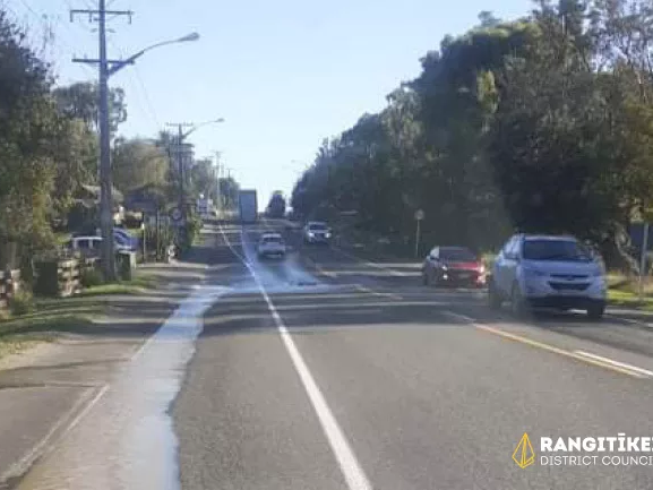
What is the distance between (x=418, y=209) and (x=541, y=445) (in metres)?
64.1

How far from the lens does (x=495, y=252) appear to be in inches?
2515

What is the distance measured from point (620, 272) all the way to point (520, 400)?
34.7m

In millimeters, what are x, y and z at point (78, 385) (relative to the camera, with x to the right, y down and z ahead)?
(-3036, 1719, 13871)

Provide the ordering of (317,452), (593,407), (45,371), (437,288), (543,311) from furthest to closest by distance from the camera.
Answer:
1. (437,288)
2. (543,311)
3. (45,371)
4. (593,407)
5. (317,452)

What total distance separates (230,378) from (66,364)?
3.19m

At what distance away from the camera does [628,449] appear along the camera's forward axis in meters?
9.18

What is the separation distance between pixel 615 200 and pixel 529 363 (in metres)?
27.2

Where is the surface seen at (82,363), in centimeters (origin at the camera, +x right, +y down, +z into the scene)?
(-350, 170, 1623)

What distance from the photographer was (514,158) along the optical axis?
147 ft

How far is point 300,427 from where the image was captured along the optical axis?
414 inches

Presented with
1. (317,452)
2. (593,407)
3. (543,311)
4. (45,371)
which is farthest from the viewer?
(543,311)

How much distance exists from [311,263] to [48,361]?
4778 centimetres

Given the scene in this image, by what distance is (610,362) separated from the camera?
15.1 metres

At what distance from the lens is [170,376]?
14604mm

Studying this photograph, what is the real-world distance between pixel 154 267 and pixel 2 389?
4513cm

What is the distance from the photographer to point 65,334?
67.5 feet

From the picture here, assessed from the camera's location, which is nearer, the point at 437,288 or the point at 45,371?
the point at 45,371

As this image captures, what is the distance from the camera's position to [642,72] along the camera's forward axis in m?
38.4

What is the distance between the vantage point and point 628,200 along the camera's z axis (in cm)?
4038

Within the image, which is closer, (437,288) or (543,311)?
(543,311)

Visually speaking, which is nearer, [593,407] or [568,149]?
[593,407]

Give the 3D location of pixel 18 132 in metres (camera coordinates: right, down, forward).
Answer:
(-8.51, -3.10, 31.29)
